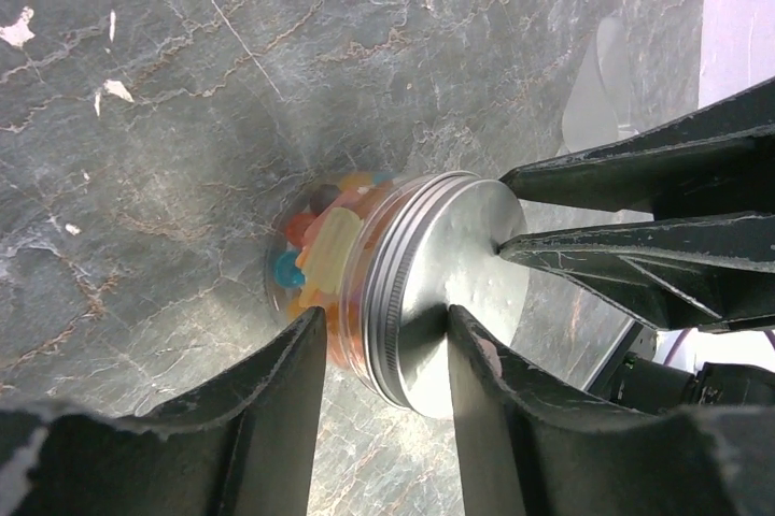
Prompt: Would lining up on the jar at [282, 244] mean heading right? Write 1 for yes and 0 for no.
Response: 0

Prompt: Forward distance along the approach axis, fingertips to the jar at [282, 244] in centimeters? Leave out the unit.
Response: 3.9

